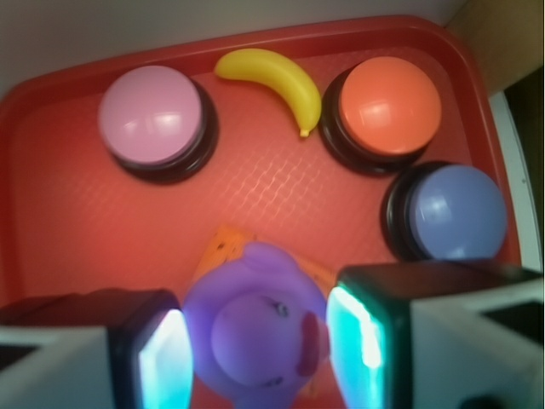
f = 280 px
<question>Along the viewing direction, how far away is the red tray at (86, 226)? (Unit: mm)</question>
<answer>214 millimetres</answer>
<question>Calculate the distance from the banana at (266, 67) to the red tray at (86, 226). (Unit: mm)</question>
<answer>183 millimetres</answer>
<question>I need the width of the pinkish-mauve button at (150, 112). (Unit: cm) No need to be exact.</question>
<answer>7 centimetres</answer>
